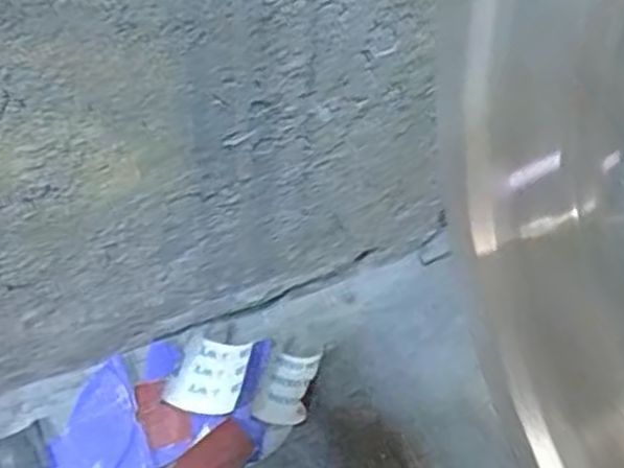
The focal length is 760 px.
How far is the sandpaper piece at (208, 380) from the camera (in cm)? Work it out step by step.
Opposite edges: (215, 341), (195, 414)
True size: about 9.2 cm
Size in pixels = sqrt((215 - 195)^2 + (414 - 341)^2) = 76 px
Distance = focal length * true size / size in pixels = 760 * 9.2 / 76 = 92.0 cm
